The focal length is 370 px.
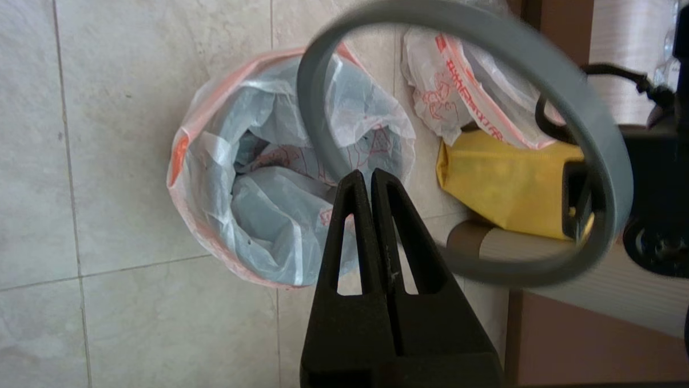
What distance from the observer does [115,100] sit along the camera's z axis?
1.703ft

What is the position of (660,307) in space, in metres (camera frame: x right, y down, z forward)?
(0.559, 0.200, 0.659)

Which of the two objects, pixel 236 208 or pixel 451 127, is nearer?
pixel 236 208

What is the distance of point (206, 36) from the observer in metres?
0.587

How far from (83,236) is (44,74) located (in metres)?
0.218

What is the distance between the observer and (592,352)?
3.411 feet

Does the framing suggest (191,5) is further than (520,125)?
No

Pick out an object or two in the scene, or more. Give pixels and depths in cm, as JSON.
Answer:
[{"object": "limp new bag", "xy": [457, 85], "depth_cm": 72.3}]

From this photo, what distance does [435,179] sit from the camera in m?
0.943

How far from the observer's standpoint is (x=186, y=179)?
0.330 metres

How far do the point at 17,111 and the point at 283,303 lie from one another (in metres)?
0.499

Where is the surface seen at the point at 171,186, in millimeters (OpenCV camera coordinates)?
(-157, -7, 333)

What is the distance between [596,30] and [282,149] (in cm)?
60.5

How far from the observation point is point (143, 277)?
0.558 meters

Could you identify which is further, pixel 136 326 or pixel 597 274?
pixel 597 274

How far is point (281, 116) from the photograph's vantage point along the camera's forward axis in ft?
1.284

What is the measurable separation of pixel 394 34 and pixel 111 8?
551 mm

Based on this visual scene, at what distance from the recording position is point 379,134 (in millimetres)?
457
